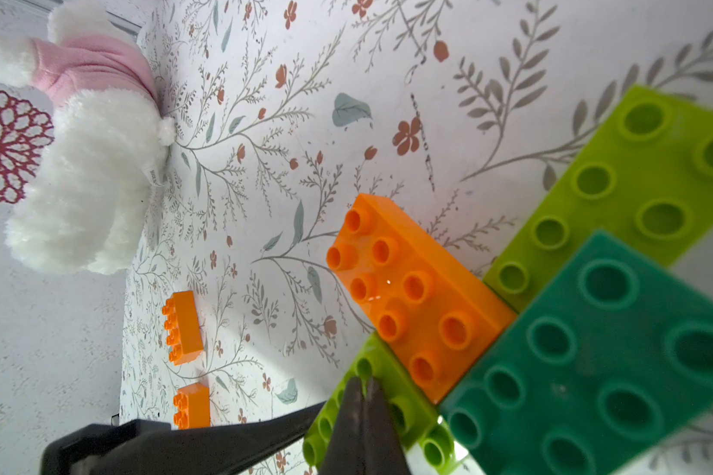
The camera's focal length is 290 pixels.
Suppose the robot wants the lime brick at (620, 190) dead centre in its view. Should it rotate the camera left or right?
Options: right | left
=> right
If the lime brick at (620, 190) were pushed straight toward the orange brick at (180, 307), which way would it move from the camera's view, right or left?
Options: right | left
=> left
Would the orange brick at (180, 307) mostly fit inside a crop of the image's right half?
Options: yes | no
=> no
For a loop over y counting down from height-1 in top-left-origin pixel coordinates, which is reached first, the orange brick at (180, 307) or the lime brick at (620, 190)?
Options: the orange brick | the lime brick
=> the orange brick
